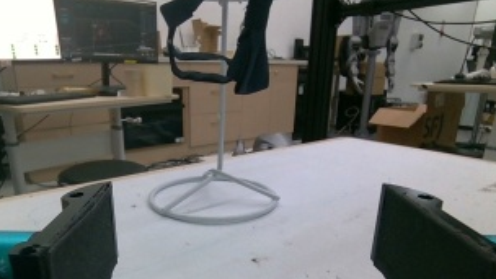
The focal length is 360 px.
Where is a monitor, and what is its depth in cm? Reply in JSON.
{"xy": [105, 23], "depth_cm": 181.0}
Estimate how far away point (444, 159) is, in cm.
55.7
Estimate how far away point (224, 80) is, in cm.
30.2
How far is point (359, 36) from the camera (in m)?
3.332
